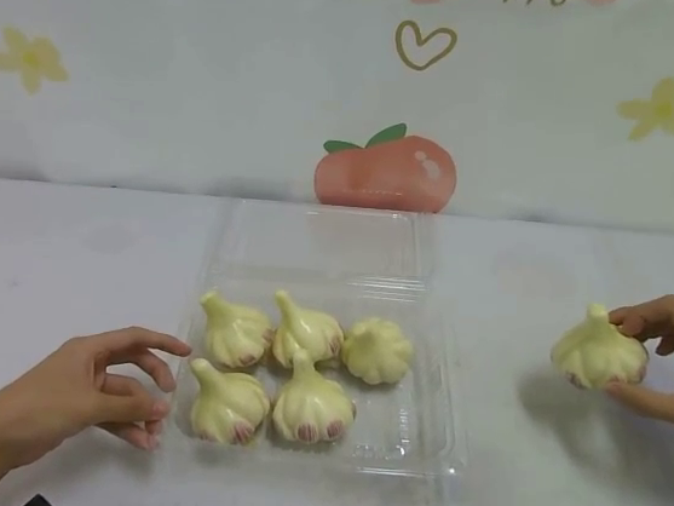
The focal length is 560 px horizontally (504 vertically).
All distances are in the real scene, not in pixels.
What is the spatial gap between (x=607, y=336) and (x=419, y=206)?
272mm

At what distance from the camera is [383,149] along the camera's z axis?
59.8 cm

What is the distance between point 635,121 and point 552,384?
0.29m

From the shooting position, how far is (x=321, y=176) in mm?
629

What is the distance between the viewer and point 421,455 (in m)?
0.47

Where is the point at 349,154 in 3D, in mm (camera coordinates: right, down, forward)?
(13, -118, 607)

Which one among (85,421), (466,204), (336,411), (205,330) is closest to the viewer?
(85,421)

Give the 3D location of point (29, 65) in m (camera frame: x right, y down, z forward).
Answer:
(-0.303, -0.204, 0.523)

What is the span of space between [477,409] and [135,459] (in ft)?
0.92

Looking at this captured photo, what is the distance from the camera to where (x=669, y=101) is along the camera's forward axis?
537 millimetres

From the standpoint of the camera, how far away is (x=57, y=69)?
52.4 centimetres

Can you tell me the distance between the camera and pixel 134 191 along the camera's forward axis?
642 mm

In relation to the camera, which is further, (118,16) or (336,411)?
(118,16)

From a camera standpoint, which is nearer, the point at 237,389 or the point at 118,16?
the point at 237,389

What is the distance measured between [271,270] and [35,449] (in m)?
0.29

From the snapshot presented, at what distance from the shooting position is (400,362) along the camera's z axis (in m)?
0.47

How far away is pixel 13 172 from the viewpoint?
632mm

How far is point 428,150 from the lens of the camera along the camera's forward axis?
1.958 ft

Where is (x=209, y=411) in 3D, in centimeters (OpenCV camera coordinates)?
(-9.6, 13.0, 42.0)

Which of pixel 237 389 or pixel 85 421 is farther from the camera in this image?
pixel 237 389

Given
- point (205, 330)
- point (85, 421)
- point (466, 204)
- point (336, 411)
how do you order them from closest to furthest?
1. point (85, 421)
2. point (336, 411)
3. point (205, 330)
4. point (466, 204)

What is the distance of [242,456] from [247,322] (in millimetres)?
115

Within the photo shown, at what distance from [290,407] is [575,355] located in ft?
0.71
